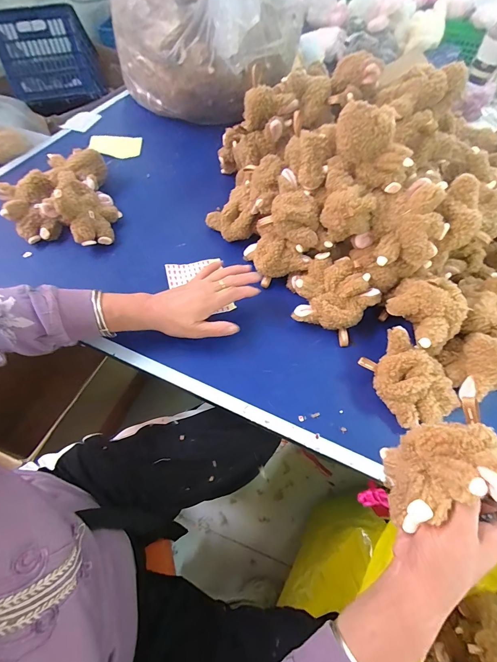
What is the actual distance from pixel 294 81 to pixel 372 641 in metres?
0.71

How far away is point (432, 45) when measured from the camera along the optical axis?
1.03 metres

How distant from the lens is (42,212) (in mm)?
525

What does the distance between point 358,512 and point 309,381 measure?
472 millimetres

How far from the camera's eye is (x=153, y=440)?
0.47 meters

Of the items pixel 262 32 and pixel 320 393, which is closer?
pixel 320 393

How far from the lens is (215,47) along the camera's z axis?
630 millimetres

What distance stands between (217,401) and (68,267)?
0.38 m

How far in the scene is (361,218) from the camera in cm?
42.2

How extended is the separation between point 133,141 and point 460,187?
70.4 centimetres

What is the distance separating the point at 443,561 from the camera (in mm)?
247

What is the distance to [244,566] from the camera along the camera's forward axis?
74.4cm

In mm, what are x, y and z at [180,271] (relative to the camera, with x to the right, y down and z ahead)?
(-121, -106, 544)

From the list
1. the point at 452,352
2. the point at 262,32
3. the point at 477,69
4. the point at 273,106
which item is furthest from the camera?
the point at 477,69

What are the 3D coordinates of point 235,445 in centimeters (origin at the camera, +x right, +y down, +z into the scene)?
(-2.1, 18.0, 47.0)

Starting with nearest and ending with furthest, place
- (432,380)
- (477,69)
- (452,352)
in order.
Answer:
(432,380) < (452,352) < (477,69)

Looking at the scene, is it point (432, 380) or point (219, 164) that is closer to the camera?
point (432, 380)

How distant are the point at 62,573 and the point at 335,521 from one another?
64.1cm

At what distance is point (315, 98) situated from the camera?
500 mm

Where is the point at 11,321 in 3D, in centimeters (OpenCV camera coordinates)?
(-28.3, -1.1, 36.0)

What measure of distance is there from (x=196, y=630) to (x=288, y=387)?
342 mm

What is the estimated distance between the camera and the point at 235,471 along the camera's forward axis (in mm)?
492
